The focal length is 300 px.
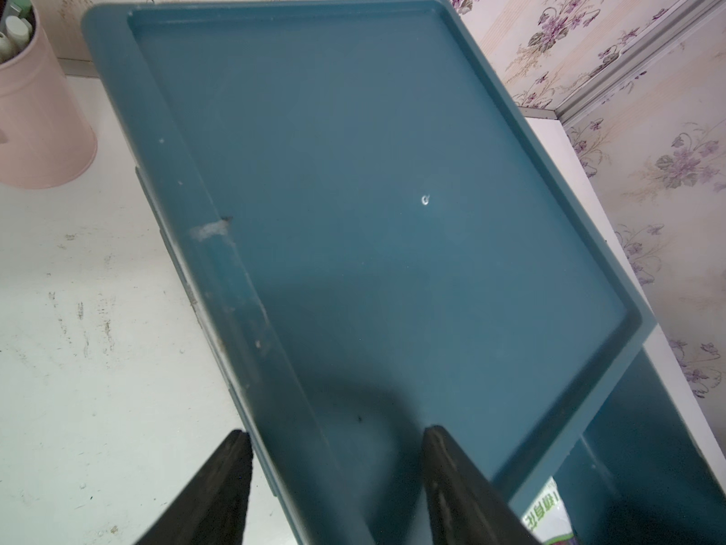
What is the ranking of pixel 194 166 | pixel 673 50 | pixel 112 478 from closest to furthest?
pixel 194 166
pixel 112 478
pixel 673 50

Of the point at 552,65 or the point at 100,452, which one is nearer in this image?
the point at 100,452

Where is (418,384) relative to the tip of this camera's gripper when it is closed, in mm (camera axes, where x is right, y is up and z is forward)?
(25, 14, 9)

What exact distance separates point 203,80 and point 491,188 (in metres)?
0.133

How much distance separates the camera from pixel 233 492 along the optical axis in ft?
0.252

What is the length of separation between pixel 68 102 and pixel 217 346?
294 millimetres

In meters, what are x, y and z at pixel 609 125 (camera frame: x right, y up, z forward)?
(0.518, 0.292, 0.685)

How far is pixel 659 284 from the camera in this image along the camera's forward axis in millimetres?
650

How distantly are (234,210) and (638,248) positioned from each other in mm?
835

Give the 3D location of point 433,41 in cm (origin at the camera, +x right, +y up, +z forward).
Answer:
(3.8, 12.0, 17.2)

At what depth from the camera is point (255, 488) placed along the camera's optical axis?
25.5cm

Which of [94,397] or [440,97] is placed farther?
[94,397]

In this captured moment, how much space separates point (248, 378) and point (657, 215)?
83.9 centimetres

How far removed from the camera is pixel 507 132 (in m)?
0.175

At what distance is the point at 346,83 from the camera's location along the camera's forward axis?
0.135m

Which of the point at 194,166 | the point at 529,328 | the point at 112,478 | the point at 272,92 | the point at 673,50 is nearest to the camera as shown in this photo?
the point at 194,166

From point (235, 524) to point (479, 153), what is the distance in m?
0.171

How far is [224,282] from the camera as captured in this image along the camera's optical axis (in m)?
0.082

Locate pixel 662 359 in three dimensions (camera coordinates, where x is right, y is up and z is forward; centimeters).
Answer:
(50.6, -13.8, 56.3)

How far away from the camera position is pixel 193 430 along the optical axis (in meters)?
0.250

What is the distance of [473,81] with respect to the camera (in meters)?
0.176

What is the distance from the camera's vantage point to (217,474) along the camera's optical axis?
7.2 cm

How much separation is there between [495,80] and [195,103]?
16.2 centimetres

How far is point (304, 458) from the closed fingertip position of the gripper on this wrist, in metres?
0.022

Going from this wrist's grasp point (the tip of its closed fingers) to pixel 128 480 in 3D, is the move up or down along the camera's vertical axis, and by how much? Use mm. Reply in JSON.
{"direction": "down", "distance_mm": 102}

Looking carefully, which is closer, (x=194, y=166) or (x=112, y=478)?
(x=194, y=166)

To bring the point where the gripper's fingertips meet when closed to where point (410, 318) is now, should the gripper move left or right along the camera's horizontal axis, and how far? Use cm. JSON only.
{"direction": "right", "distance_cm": 2.4}
